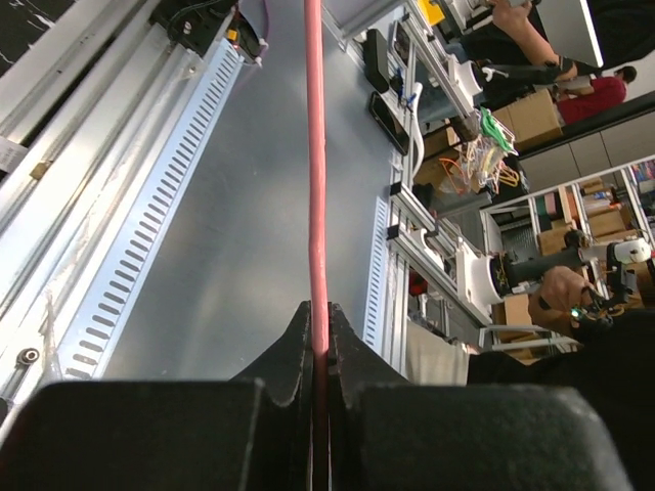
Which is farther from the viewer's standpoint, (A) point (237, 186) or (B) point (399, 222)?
(B) point (399, 222)

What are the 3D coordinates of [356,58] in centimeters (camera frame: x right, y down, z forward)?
(5.9, -40.9, 85.2)

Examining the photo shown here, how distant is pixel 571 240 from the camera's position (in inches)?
33.21

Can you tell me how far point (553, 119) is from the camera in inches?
167.35

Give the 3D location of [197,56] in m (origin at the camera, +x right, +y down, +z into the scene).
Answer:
(-0.163, -0.238, 0.489)

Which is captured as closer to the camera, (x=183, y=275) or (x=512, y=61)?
(x=183, y=275)

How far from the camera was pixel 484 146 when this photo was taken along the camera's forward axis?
2748 mm

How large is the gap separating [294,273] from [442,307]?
7.720 ft

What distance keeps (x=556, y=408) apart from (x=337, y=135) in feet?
2.306

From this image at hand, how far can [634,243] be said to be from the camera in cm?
71.1

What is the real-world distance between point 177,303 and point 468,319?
73.8 centimetres

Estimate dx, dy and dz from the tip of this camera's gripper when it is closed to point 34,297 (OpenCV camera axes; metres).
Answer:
(-0.220, 0.017, 0.148)

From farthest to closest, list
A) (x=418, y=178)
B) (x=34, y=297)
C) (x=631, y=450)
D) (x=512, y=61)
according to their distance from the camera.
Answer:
(x=418, y=178), (x=512, y=61), (x=631, y=450), (x=34, y=297)

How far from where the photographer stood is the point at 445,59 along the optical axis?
1.360 m

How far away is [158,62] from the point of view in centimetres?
44.5

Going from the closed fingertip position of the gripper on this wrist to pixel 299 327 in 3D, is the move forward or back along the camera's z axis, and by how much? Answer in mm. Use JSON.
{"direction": "back", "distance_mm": 46}

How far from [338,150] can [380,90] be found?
285 millimetres

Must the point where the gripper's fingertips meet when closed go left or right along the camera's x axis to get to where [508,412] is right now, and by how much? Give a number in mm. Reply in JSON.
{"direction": "right", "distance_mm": 16}

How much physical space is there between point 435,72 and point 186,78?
1037 mm

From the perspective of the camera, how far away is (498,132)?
2.751 m

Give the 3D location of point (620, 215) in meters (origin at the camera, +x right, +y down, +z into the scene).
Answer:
(2.544, -0.296, 3.440)

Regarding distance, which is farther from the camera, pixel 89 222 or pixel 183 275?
pixel 183 275

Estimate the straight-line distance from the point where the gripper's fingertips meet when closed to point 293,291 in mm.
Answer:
369

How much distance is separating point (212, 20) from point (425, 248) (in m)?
0.549

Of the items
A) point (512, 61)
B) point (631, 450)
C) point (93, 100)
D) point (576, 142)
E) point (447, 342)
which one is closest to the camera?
point (93, 100)

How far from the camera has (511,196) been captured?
4.102 m

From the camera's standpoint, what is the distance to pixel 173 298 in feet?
1.259
